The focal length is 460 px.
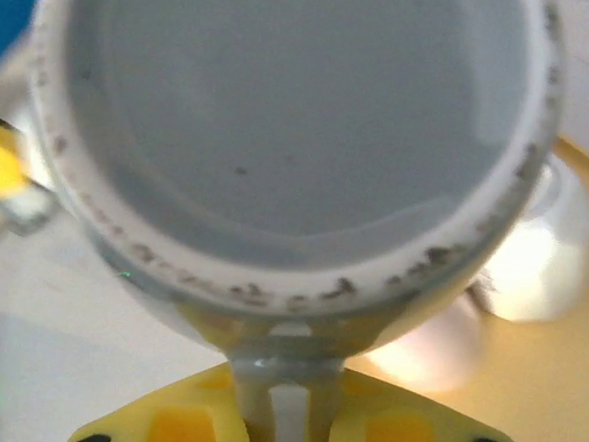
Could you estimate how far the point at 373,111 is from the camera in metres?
0.062

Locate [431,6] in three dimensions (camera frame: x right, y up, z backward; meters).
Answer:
(0.019, 0.029, -0.062)

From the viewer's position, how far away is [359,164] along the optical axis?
61 mm

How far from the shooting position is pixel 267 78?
64mm

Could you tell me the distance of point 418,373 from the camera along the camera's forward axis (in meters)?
0.280

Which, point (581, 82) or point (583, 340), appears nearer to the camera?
point (583, 340)

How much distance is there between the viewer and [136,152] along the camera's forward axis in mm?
62

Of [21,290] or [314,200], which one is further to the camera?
[21,290]

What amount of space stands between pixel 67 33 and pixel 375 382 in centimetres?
7.3

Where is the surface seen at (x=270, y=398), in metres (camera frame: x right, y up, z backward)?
(-0.004, -0.026, -0.066)

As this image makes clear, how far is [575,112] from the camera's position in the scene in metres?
0.360

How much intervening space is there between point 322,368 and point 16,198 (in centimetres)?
64.2

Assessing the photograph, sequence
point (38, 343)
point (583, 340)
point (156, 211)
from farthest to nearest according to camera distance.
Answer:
point (38, 343)
point (583, 340)
point (156, 211)

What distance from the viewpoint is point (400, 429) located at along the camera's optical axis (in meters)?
0.071

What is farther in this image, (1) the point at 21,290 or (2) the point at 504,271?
(1) the point at 21,290

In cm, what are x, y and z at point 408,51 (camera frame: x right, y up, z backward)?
(1.5, 2.3, -6.2)

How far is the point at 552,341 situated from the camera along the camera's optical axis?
295 mm

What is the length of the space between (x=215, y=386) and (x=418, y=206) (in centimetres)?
4.7

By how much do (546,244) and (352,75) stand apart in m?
0.204

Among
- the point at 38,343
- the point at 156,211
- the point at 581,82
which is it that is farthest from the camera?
the point at 38,343

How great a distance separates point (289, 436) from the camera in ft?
0.224

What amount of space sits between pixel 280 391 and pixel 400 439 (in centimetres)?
2.3
